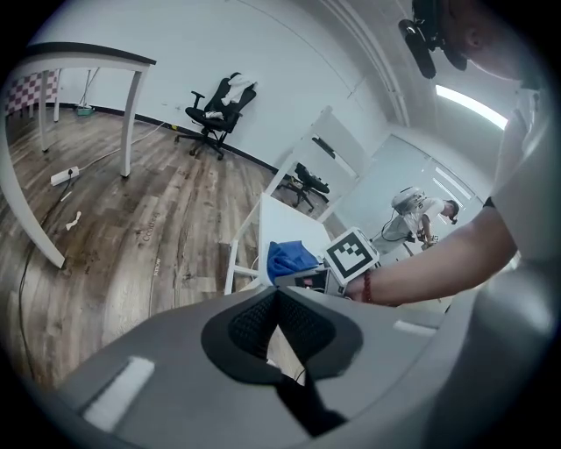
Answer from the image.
| distance from camera to point column 236, row 178 | 58 inches |
| depth to the cloth at column 289, row 260 | 12 inches |
| point column 307, row 319 distance from point column 244, row 138 | 95 inches |
